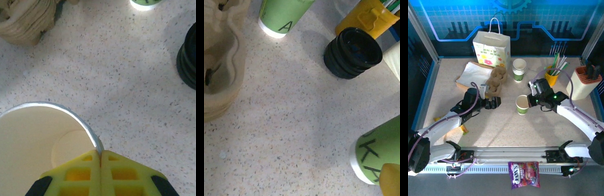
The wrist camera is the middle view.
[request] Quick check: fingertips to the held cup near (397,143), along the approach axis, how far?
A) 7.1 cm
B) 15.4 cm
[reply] A)
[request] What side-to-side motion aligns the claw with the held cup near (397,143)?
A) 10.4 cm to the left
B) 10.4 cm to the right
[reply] B)
